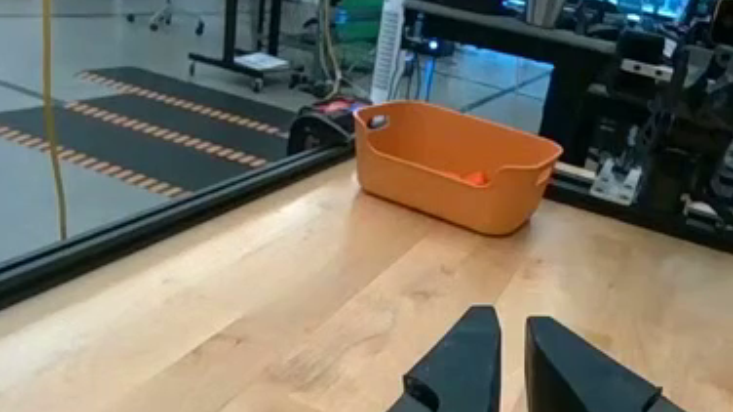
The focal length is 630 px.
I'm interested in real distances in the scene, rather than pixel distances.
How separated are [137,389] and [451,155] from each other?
1.578 feet

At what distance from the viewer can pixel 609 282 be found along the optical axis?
1.817 ft

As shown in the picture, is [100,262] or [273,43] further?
[273,43]

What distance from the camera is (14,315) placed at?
1.338 feet

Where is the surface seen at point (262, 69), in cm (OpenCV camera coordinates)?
(-67.4, -90.6, 442.8)

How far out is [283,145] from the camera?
3437 millimetres

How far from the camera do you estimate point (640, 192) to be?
70.2cm

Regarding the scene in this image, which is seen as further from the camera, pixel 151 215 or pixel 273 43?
pixel 273 43

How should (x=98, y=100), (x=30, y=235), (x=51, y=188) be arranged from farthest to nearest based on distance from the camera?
(x=98, y=100) → (x=51, y=188) → (x=30, y=235)

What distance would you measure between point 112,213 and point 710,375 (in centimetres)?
235.4

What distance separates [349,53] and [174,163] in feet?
7.476

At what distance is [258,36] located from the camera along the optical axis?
15.300ft

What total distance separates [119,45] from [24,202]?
2621mm

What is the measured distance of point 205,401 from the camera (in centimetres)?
35.2

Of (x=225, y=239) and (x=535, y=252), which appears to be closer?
(x=225, y=239)

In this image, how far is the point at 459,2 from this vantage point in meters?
1.366

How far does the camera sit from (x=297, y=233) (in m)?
0.564

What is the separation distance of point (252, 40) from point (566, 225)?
436.9 cm

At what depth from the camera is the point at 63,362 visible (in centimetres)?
37.2

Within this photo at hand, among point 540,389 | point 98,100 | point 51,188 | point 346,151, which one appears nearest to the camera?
point 540,389

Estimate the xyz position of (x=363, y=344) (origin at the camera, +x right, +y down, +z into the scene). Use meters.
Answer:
(-0.001, 0.091, 0.418)

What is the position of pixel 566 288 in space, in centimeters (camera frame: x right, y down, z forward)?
(17.4, 7.1, 53.1)

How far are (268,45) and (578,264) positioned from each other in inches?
170.19
